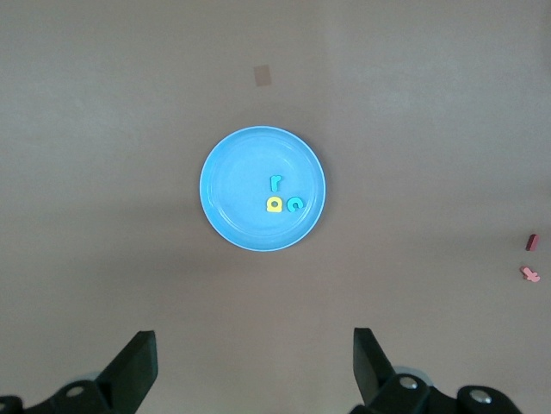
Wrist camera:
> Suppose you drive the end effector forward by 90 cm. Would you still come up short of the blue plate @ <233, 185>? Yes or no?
No.
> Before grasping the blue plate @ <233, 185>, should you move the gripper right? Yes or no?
No.
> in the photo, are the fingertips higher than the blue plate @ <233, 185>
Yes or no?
No.
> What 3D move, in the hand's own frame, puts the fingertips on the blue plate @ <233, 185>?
6.2 cm left, 7.0 cm up and 38.1 cm forward.
